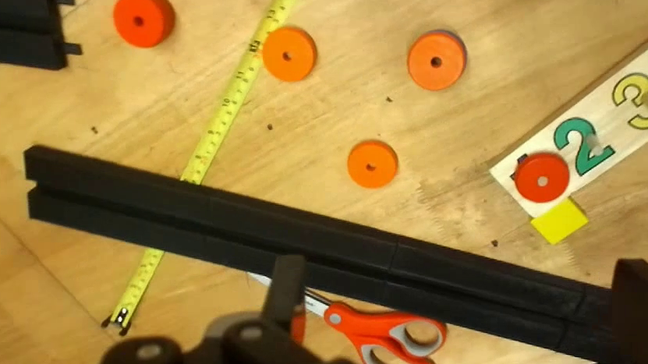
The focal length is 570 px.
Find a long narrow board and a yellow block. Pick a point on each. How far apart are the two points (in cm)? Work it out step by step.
Long narrow board: pixel (608, 119), depth: about 38.4 cm
Yellow block: pixel (563, 219), depth: about 42.6 cm
Offset across the image: about 7.0 cm
Depth offset = 42.6 - 38.4 = 4.2 cm
Straight-line distance = sqrt(offset across the image^2 + depth offset^2) = sqrt(7.0^2 + 4.2^2) = 8.2 cm
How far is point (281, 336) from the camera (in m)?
0.12
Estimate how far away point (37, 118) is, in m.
0.46
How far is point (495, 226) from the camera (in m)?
0.45
